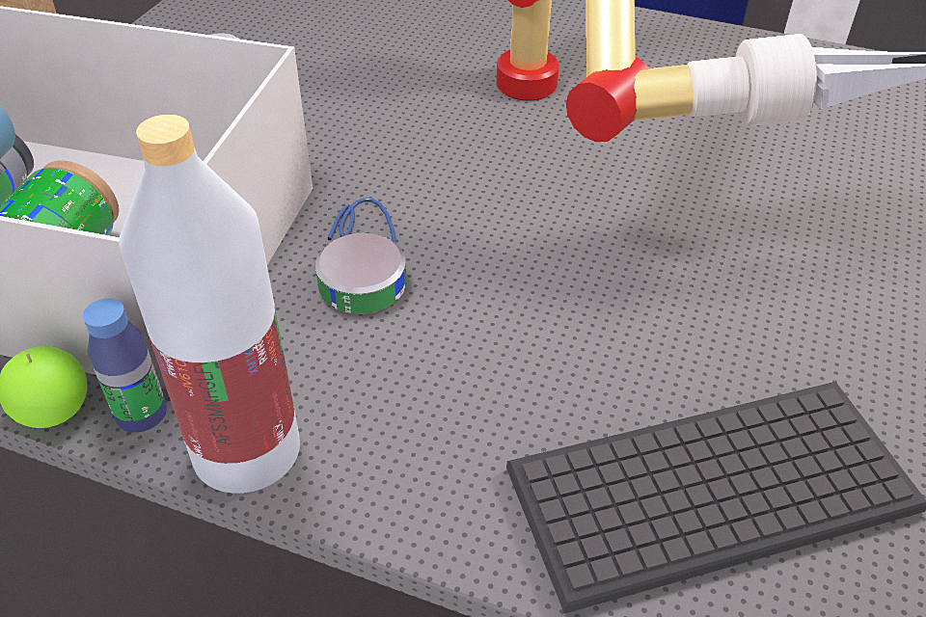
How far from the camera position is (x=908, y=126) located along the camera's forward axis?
3.610 ft

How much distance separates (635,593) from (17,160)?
2.436ft

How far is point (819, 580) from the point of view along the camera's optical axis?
0.68 meters

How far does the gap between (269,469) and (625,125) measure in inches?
16.97

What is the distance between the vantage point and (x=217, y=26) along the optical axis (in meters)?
1.25

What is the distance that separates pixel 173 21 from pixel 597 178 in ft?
2.12

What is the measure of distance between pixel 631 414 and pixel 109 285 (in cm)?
43.9

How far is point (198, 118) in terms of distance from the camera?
969mm

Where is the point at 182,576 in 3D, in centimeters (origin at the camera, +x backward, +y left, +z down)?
(-169.6, 51.6, 49.4)

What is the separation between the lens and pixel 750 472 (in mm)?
727

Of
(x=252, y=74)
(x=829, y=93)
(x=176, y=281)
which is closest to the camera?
(x=176, y=281)

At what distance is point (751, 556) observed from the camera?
26.87 inches

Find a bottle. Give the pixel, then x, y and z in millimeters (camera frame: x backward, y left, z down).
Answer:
[123,366], at (-714, 263, 45)

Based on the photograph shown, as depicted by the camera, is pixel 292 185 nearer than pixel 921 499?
No

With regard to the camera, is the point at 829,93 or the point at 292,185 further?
the point at 292,185

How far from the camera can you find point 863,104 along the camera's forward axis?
44.63 inches

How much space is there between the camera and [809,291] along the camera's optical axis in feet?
2.94

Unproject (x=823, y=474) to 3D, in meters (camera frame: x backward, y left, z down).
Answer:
(-0.728, -0.285, 0.132)
